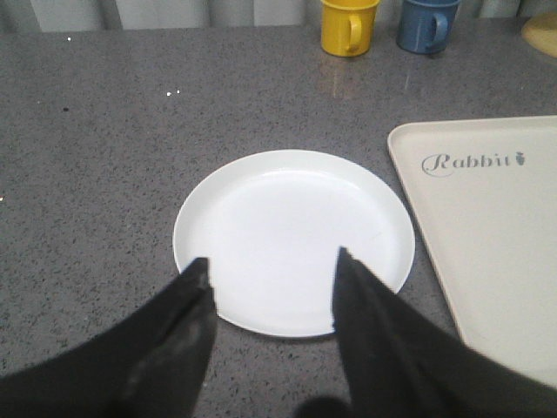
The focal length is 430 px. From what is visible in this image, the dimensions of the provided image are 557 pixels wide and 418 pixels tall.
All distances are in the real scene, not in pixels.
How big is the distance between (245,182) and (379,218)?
0.402 ft

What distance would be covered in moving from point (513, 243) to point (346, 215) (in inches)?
5.09

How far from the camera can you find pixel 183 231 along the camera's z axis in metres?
0.338

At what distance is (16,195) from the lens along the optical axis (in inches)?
15.34

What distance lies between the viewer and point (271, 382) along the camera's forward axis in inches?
10.40

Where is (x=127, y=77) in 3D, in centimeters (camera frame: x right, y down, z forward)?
(-19.1, -14.2, 54.1)

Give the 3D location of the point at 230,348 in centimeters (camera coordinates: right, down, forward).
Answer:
(-3.2, 10.4, 28.0)

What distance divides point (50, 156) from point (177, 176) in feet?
0.440

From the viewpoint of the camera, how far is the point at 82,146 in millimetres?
439

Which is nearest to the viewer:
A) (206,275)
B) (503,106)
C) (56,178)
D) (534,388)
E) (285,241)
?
(534,388)

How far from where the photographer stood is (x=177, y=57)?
22.65 inches

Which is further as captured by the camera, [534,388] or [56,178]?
[56,178]

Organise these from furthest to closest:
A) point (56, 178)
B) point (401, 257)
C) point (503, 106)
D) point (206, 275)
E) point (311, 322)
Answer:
1. point (503, 106)
2. point (56, 178)
3. point (401, 257)
4. point (311, 322)
5. point (206, 275)

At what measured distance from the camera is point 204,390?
0.262 m

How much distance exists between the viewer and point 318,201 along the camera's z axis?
0.377 m

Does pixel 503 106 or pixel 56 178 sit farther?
pixel 503 106

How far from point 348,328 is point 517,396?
1.81 inches

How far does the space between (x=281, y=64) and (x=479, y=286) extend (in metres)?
0.368

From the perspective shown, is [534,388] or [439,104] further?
[439,104]

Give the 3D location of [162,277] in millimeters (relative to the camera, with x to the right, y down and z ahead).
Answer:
(-88, 66, 324)

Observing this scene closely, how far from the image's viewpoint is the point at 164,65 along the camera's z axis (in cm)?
56.0

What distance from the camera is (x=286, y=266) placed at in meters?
0.327
